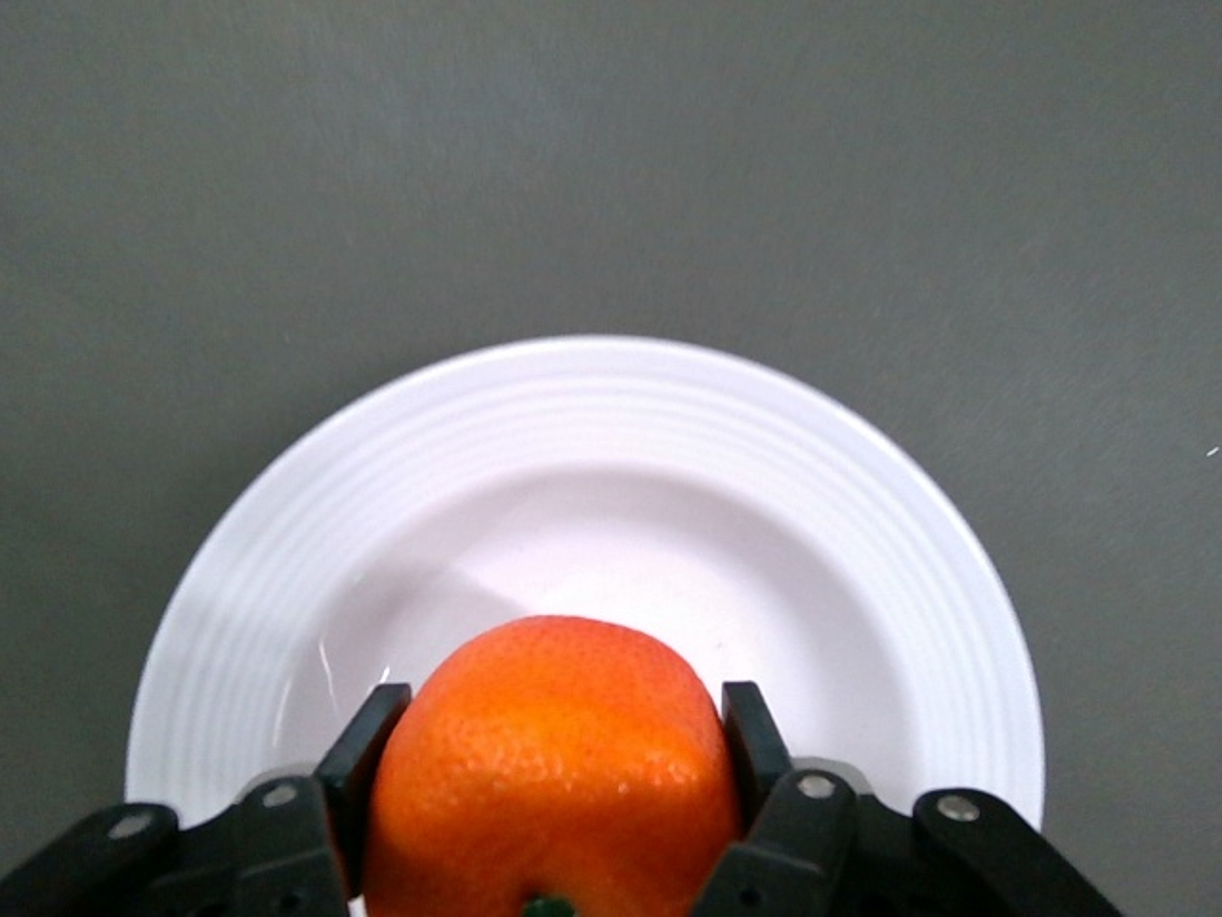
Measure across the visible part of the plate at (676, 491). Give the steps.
Physical span ~ 19.3 cm
Edges: (184, 579), (999, 581)
Span in the image = sqrt((999 - 184)**2 + (581 - 579)**2) = 815 px
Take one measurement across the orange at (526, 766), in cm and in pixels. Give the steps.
Physical span ~ 5.8 cm
Edges: (380, 766), (730, 766)
Span in the image = 730 - 380 = 350 px
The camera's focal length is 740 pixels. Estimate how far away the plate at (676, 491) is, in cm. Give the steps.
Depth = focal length * physical span / span in the image = 740 * 19.3 / 815 = 17.5 cm
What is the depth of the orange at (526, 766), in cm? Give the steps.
Depth = focal length * physical span / span in the image = 740 * 5.8 / 350 = 12.3 cm
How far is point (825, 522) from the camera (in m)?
0.180
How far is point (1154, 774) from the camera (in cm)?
21.8
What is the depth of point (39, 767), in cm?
20.5
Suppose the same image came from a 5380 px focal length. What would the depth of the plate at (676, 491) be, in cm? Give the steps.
Depth = focal length * physical span / span in the image = 5380 * 19.3 / 815 = 127.4 cm
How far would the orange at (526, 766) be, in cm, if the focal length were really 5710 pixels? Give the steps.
Depth = focal length * physical span / span in the image = 5710 * 5.8 / 350 = 94.6 cm
